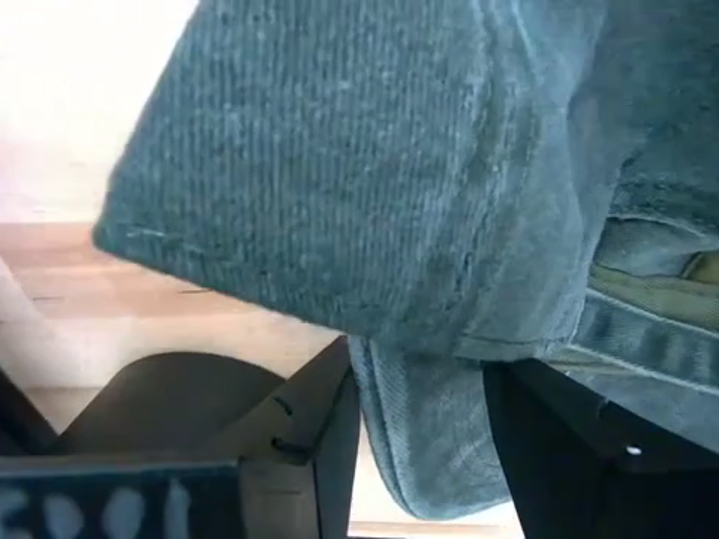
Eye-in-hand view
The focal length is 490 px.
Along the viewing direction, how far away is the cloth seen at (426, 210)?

Approximately 66 millimetres.

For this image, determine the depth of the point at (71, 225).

Roughly 135 millimetres.

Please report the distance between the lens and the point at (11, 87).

Roughly 110 millimetres.

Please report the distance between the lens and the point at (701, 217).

The camera is 89 millimetres from the point at (701, 217).

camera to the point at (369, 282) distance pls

About 68 millimetres from the camera.

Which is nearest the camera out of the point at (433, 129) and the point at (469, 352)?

The nearer one is the point at (433, 129).

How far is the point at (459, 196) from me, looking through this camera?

Its depth is about 66 millimetres.

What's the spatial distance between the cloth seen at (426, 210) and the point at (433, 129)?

Around 11 millimetres.

